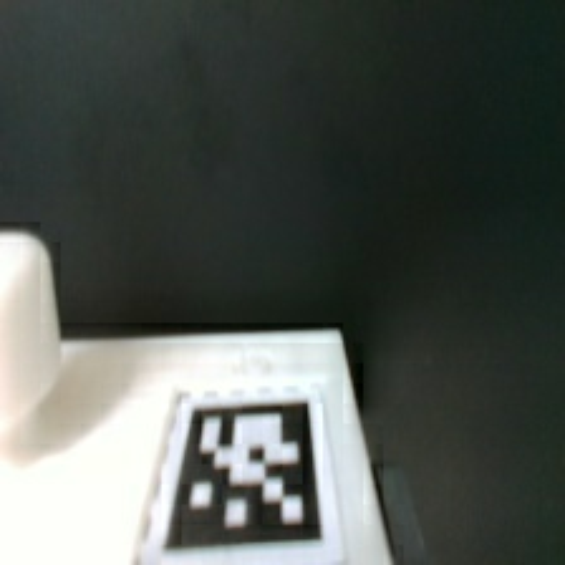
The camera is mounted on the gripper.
- From where this photo was taken, how far away is the spot at (240, 117)? (in centimetres)
- 8.1 cm
- Give me the depth of the spot at (210, 273). (in centimetres)
- 8.6 cm
- What's the distance from my viewpoint to the spot at (11, 51)? (in centimetres)
- 7.9 cm
- Checking: how far is the spot at (61, 243) from my camera right now? (in centimetres)
- 8.5 cm
- Determine whether the spot at (397, 107) is located at a distance greater than 4.1 cm from the camera. Yes or no?
- Yes
